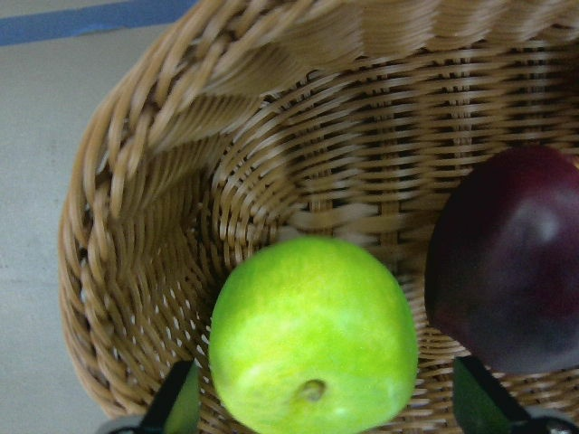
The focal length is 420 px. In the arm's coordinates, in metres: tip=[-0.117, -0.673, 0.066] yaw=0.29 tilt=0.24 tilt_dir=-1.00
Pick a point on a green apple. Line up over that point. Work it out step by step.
Green apple: pixel (314, 347)
Where the gripper would land: (322, 368)
Offset right in the image ≈ -0.004 m
Offset up in the image ≈ 0.018 m
Image right, in the arm's axes = (cos(yaw), sin(yaw)) = (cos(0.29), sin(0.29)) = (0.958, 0.286)
Image up, in the arm's axes = (-sin(yaw), cos(yaw)) = (-0.286, 0.958)
Move = offset right × image right + offset up × image up = -0.004 × (0.958, 0.286) + 0.018 × (-0.286, 0.958) = (-0.009, 0.016) m
Target = tip + move = (-0.117, -0.673) + (-0.009, 0.016) = (-0.126, -0.657) m
Distance to move = √((-0.009)² + 0.016²) = 0.018 m
Lined up before moving (within 0.02 m)? 0.018 < 0.02, so yes
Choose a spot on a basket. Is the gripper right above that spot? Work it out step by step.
Basket: pixel (272, 121)
Where the gripper would land: (322, 368)
Offset right in the image ≈ -0.014 m
Offset up in the image ≈ 0.087 m
Image right, in the arm's axes = (cos(yaw), sin(yaw)) = (cos(0.29), sin(0.29)) = (0.958, 0.286)
Image up, in the arm's axes = (-sin(yaw), cos(yaw)) = (-0.286, 0.958)
Move = offset right × image right + offset up × image up = -0.014 × (0.958, 0.286) + 0.087 × (-0.286, 0.958) = (-0.038, 0.079) m
Target = tip + move = (-0.117, -0.673) + (-0.038, 0.079) = (-0.155, -0.594) m
Distance to move = √((-0.038)² + 0.079²) = 0.088 m
Lined up (within 0.02 m)? 0.088 ≥ 0.02, so no
